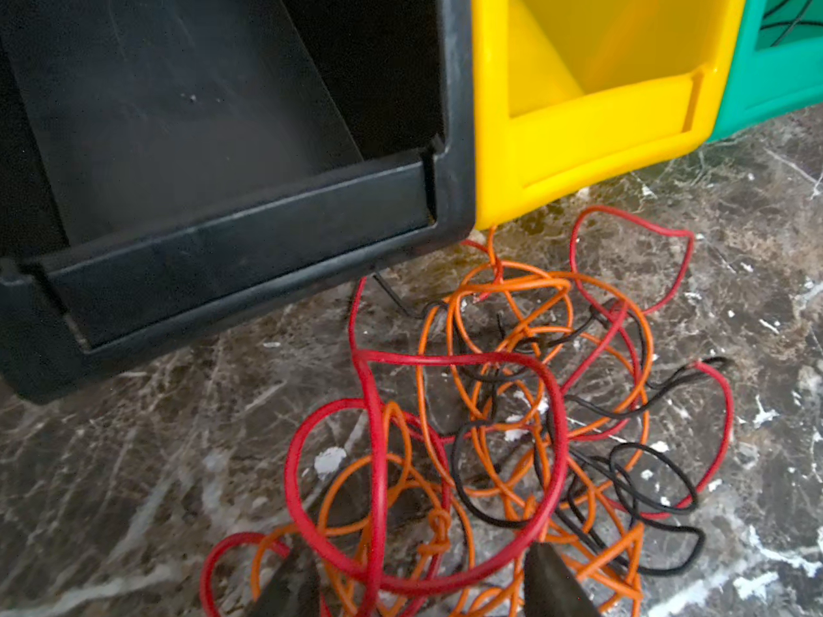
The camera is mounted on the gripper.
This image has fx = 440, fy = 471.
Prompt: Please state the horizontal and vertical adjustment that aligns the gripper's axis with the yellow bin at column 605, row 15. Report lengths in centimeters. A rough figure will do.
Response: right: 8 and up: 11

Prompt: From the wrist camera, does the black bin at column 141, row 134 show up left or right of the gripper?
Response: left

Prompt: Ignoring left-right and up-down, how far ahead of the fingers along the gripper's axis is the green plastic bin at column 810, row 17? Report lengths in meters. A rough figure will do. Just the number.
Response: 0.20

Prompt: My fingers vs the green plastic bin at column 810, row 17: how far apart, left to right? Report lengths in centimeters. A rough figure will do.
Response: right: 20

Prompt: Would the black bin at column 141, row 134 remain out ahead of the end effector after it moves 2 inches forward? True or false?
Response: True

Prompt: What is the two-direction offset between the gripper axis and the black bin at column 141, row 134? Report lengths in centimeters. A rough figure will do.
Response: left: 9 and up: 7

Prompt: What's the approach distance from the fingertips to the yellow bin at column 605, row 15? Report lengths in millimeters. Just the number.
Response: 166

